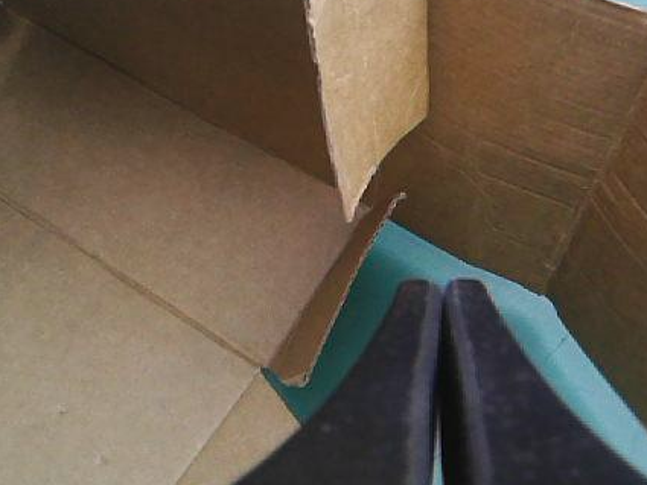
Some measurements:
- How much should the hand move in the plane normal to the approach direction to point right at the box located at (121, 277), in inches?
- 6.5 in to the left, 5.4 in down.
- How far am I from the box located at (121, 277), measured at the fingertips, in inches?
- 12.8 in.
